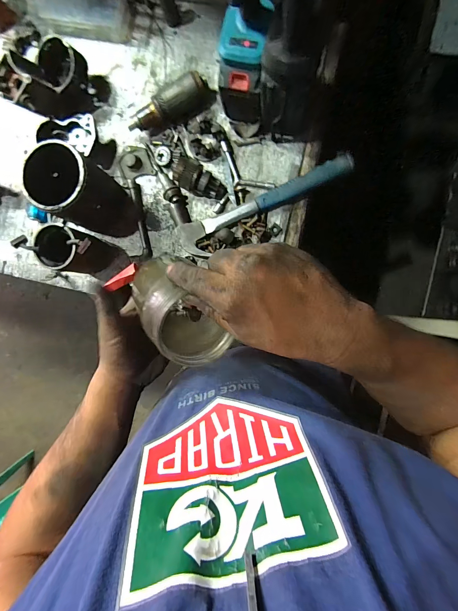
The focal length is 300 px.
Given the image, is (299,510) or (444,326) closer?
(299,510)

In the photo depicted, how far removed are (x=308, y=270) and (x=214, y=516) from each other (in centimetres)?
19.6

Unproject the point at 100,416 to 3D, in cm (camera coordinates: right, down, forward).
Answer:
(-15.7, 13.6, 36.2)

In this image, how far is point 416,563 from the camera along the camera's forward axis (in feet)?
0.542

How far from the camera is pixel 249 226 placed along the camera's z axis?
1.750 feet

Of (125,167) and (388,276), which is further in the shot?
(388,276)

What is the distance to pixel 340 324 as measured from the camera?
224 millimetres

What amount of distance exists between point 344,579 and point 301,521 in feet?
0.125

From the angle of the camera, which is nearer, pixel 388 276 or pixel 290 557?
pixel 290 557

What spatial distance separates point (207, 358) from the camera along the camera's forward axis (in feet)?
0.957

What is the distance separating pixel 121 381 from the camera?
36.6 centimetres

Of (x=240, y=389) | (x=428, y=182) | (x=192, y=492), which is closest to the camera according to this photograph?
(x=192, y=492)

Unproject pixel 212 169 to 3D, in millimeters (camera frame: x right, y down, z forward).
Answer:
(-31, -258, 560)

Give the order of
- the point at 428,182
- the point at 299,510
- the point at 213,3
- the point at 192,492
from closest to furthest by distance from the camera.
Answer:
the point at 299,510, the point at 192,492, the point at 213,3, the point at 428,182

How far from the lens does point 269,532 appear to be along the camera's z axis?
19.8 centimetres

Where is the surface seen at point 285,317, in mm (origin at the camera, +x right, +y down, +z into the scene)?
(41, 9, 217)

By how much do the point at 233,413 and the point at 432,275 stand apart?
129.6 cm

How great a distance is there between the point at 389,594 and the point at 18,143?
0.872 meters

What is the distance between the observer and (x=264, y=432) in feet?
0.922

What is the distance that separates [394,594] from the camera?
0.506 ft

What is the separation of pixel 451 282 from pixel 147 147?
47.48 inches

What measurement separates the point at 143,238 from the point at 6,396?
68.09 inches

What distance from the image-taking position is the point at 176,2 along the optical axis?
55.2cm
